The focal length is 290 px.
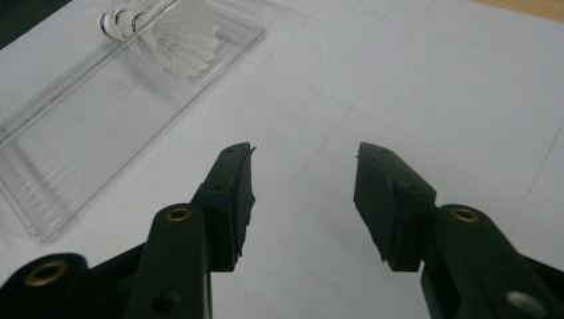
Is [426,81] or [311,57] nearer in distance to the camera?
[426,81]

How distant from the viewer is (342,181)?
0.628 feet

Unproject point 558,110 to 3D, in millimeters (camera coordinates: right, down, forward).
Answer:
(184, -33, 190)

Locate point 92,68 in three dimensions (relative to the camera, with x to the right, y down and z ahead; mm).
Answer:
(-192, -94, 293)

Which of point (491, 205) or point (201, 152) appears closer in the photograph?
point (491, 205)

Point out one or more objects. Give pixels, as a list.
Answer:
- shuttlecock (169, 31)

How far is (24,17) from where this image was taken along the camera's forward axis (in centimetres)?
36.7

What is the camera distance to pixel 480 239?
0.202 feet

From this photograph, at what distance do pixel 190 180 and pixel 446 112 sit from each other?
0.621 feet

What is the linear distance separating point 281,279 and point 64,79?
29.6cm

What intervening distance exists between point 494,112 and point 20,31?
50.8 cm

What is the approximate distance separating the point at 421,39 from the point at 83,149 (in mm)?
298

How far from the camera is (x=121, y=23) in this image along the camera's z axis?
0.246 metres

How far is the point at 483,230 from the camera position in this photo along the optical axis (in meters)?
0.065

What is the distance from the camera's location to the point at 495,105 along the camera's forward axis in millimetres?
199

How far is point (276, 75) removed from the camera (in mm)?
247

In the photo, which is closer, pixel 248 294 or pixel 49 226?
pixel 248 294

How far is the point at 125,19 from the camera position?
0.238 metres
